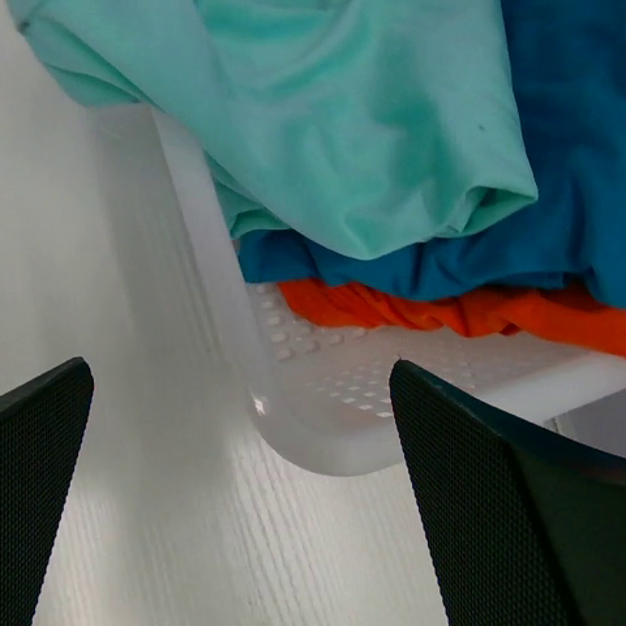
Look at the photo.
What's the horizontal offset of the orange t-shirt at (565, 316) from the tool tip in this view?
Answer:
0.136 m to the right
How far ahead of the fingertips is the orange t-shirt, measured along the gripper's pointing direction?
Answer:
0.054 m
